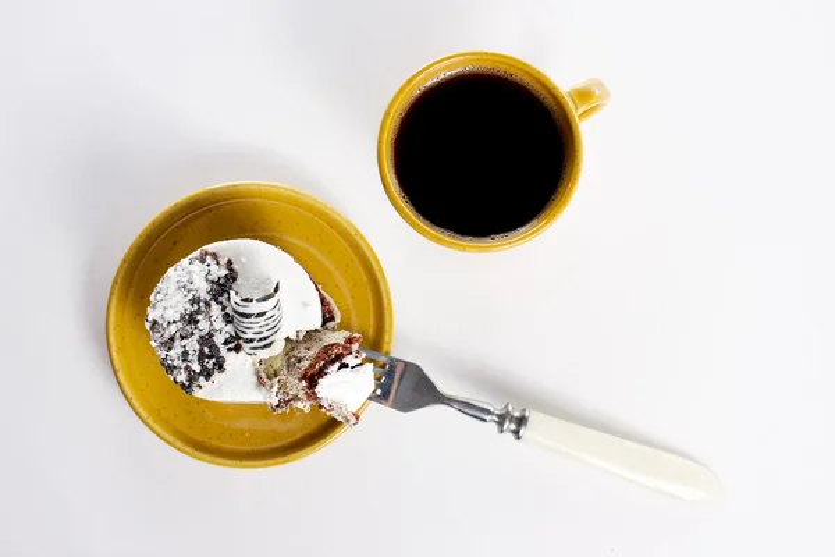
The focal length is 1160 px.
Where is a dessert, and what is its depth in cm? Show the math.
Position in the image: (256, 333)
Edges: (156, 286), (370, 389)
Span in pixels = √((370 - 156)² + (389 - 286)²) = 237 px
True span ≈ 10.1 cm
Depth = focal length · true span / span in pixels = 1160 · 10.1 / 237 = 49.4 cm
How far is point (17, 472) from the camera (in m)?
0.55
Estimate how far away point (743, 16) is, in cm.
55.6
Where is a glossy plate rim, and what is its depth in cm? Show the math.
Position in the image: (113, 320)
Edges: (141, 418), (347, 217)
Span in pixels = √((347 - 141)² + (418 - 217)²) = 288 px
True span ≈ 13.1 cm
Depth = focal length · true span / span in pixels = 1160 · 13.1 / 288 = 52.8 cm
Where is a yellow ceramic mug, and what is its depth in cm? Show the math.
Position in the image: (539, 85)
Edges: (383, 180), (608, 96)
Span in pixels = √((608 - 383)² + (180 - 96)²) = 240 px
True span ≈ 10.1 cm
Depth = focal length · true span / span in pixels = 1160 · 10.1 / 240 = 48.8 cm
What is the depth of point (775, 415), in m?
0.57
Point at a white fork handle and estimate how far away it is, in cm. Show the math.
Position in the image: (624, 458)
Edges: (528, 425), (721, 492)
Span in pixels = √((721 - 528)² + (492 - 425)²) = 204 px
True span ≈ 9.5 cm
Depth = focal length · true span / span in pixels = 1160 · 9.5 / 204 = 54.0 cm
